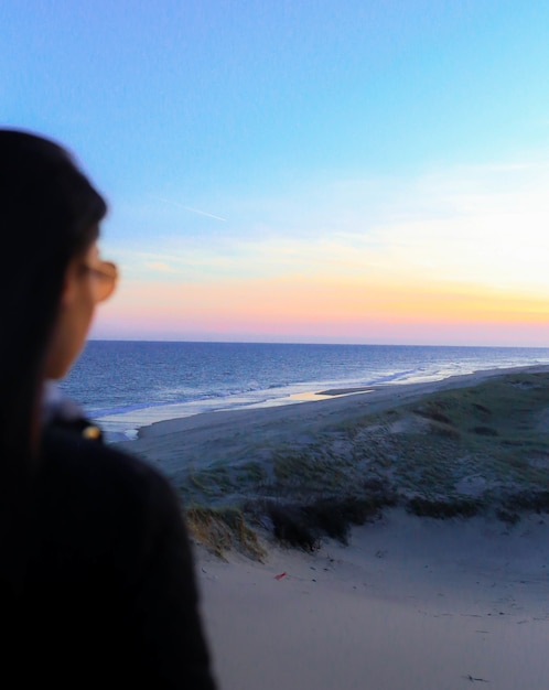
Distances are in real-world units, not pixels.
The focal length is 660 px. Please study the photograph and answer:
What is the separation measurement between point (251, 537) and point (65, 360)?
841 cm

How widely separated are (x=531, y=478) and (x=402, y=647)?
900 cm

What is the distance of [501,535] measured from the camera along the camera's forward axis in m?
12.4

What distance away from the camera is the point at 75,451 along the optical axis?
43.6 inches

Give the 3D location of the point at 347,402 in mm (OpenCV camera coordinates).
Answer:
(3288, 2596, 29516)

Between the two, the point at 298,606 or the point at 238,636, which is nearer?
the point at 238,636

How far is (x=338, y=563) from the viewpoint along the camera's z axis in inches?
392

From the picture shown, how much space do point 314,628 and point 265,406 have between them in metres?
32.5

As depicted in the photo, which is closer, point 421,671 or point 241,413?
point 421,671

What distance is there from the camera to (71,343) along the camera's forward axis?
3.89 feet

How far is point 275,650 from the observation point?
585 centimetres

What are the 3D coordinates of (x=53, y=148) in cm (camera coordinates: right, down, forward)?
(-39, -35, 117)

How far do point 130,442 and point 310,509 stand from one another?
13.7 meters

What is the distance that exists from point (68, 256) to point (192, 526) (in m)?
7.64

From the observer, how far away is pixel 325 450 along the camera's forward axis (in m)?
14.9

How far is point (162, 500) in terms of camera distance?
1.11m

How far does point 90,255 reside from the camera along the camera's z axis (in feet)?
3.95

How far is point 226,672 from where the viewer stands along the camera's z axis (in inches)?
210

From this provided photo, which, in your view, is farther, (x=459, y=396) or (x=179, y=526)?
(x=459, y=396)

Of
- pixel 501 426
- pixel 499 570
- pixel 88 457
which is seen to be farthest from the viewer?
pixel 501 426

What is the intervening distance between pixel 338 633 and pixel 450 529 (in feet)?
21.3

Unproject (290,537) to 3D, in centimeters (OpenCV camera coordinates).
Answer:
(24, 291, 996)

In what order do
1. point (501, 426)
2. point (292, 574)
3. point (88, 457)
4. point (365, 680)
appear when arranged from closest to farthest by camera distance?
point (88, 457), point (365, 680), point (292, 574), point (501, 426)
